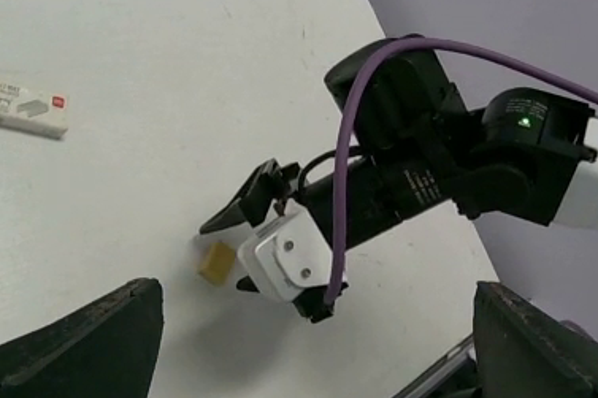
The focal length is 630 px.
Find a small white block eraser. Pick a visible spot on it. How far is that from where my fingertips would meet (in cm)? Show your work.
Where the fingertips would meet: pixel (314, 293), depth ≈ 14.9 cm
Small white block eraser: pixel (16, 107), depth ≈ 44.6 cm
Forward = object depth - fingertip depth = 44.6 - 14.9 = 29.7 cm
Right of the fingertips ≈ -22.6 cm
Down from the fingertips ≈ -10.1 cm
Distance = √(forward² + right² + down²) = √(29.7² + (-22.6)² + (-10.1)²) = 38.7 cm
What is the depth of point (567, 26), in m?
0.750
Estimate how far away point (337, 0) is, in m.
0.797
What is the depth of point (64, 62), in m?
0.501
